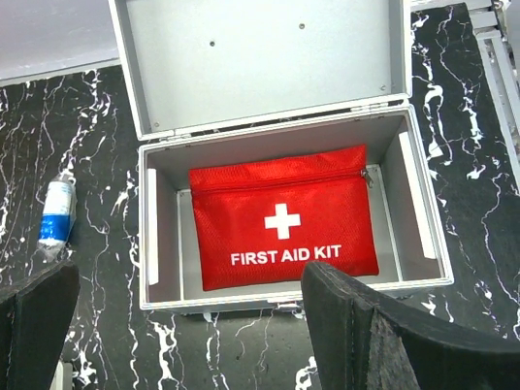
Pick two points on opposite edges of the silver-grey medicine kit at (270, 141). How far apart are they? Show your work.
Real span ≈ 25.0 cm
Edges: (139, 155), (416, 126)
Apparent span = sqrt((416 - 139)^2 + (155 - 126)^2) = 279 px
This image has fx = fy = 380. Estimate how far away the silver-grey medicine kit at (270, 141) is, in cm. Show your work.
Distance from the camera = focal length * real span / apparent span = 380 * 25.0 / 279 = 34.1 cm
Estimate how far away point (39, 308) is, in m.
0.113
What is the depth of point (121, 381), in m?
0.435
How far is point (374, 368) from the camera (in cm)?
8.7
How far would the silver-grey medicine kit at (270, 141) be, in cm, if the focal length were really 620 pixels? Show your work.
Distance from the camera = focal length * real span / apparent span = 620 * 25.0 / 279 = 55.6 cm
